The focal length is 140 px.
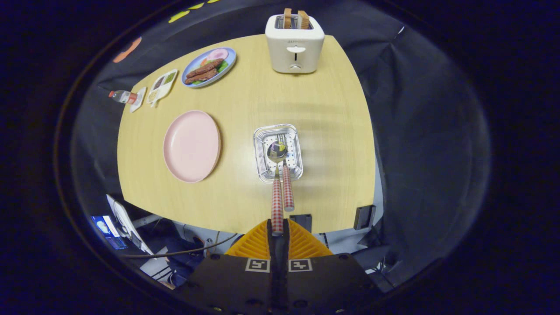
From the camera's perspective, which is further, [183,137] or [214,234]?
[214,234]

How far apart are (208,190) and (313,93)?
41.3cm

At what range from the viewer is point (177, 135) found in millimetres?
332

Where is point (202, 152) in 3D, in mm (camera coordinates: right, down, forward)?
(-219, -26, 334)

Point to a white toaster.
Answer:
(294, 43)

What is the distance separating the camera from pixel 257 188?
1.090 ft

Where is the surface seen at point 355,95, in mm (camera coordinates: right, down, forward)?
(205, -217, 327)

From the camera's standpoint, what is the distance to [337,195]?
12.42 inches

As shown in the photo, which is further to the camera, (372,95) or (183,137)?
(372,95)

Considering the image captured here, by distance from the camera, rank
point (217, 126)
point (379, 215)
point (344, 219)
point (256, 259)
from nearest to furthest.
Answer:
1. point (256, 259)
2. point (344, 219)
3. point (217, 126)
4. point (379, 215)

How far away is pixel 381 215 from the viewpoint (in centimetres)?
86.1

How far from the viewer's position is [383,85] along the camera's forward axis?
58.6 cm

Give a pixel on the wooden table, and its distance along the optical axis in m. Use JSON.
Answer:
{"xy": [324, 145], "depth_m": 0.325}

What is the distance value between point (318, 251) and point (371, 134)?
1.169ft

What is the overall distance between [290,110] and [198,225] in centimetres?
45.8

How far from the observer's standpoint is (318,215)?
312 millimetres

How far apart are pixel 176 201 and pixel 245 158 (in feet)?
0.975

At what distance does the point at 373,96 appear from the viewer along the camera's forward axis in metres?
0.732

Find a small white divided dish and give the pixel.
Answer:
[162,85]

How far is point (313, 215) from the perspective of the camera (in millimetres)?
313
